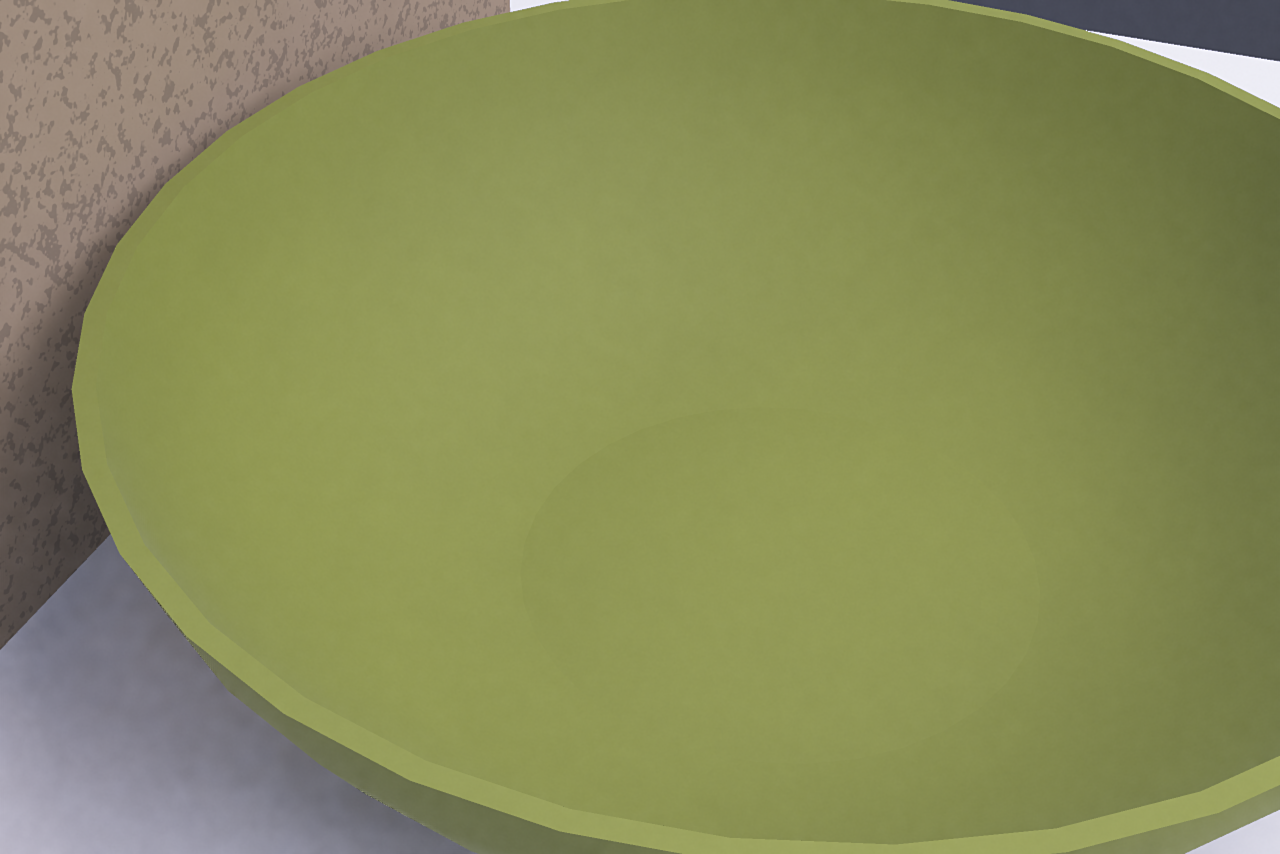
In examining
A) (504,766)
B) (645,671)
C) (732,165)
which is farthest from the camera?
(732,165)

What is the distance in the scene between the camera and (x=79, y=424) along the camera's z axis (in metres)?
0.239

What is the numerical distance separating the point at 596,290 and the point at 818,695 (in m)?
0.093

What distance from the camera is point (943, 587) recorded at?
11.38 inches

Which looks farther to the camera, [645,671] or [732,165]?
[732,165]

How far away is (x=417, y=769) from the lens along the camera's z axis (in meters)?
0.196

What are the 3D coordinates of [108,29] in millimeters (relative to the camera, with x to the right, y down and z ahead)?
(-75, -56, 271)

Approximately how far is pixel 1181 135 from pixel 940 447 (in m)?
0.065

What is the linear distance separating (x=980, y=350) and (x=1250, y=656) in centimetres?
8.3

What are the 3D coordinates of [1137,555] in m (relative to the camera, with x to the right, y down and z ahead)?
(0.076, 0.020, 0.291)

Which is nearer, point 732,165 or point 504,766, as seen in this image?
point 504,766

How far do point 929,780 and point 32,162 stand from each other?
14.8 cm

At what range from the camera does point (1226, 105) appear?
307 mm

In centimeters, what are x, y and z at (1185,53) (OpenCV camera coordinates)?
(12.3, -8.4, 43.1)

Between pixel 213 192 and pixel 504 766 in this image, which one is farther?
pixel 213 192

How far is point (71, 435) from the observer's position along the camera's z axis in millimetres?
287

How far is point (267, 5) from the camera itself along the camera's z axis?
0.308m

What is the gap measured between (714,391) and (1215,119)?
0.304 feet

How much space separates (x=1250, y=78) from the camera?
1.384 ft

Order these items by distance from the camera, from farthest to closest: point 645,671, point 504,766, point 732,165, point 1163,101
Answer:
point 732,165 > point 1163,101 > point 645,671 > point 504,766

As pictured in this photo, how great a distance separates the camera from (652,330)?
0.332 m

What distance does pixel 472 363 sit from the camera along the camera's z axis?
318 mm

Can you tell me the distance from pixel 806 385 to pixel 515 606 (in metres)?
0.071
